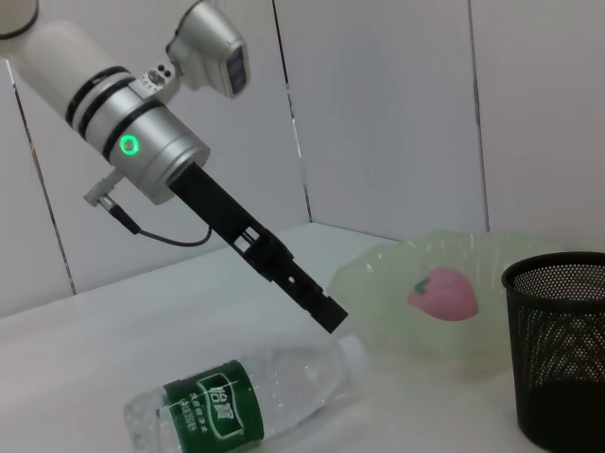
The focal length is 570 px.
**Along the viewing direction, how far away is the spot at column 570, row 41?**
0.523 meters

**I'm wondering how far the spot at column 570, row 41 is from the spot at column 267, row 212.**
0.566 meters

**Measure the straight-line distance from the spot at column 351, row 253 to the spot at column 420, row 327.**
0.337 meters

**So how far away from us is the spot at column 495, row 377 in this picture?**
0.443 meters

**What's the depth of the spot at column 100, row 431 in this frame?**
0.461 meters

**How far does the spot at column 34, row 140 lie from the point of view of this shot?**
0.777 meters

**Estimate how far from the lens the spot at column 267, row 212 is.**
0.977 meters

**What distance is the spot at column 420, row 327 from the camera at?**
0.478 meters

